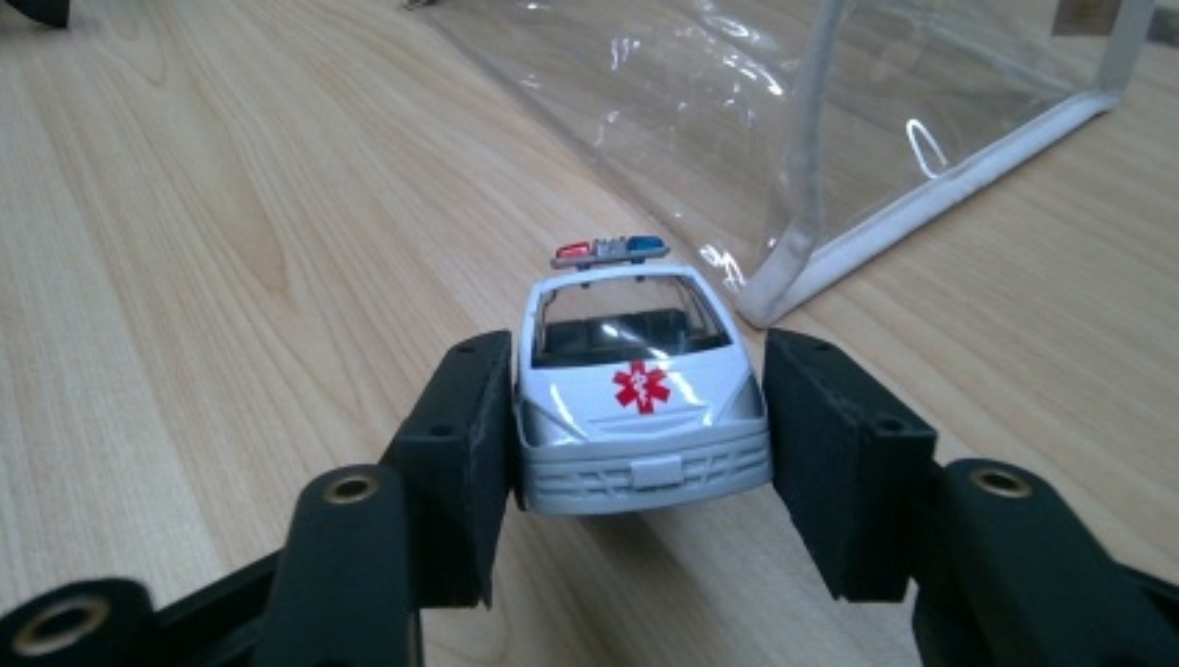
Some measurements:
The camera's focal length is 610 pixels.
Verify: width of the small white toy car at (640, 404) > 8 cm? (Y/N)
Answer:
N.
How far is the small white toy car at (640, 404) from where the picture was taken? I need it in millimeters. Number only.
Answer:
85
